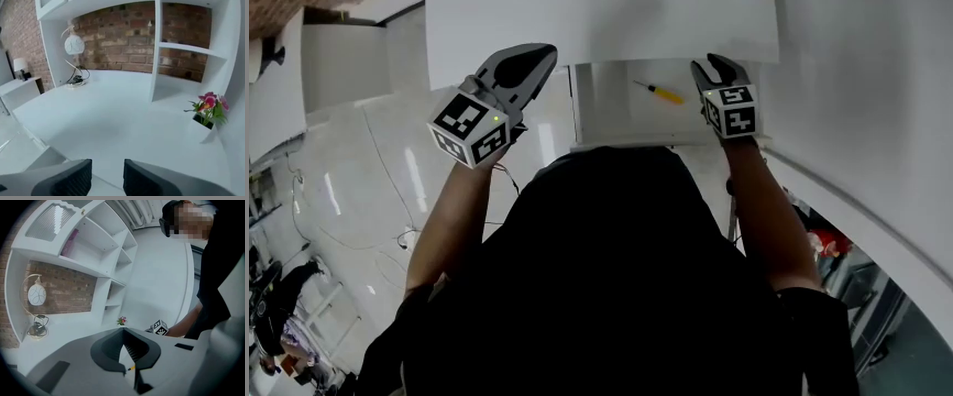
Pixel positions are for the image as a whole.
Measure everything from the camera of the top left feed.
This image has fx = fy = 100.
Q1. Now find how far the point at 93,109 is from the point at 109,134. Report lengths in meters. Answer in a sentence.
A1. It comes to 0.171 m.

Q2. Please compare the point at 109,134 and the point at 21,65 and say which is nearer to the camera. Answer in a sentence.
A2. The point at 109,134 is nearer.

Q3. Distance of the point at 114,49 from the lens, in meters? Answer in a sentence.
A3. It's 0.746 m away.

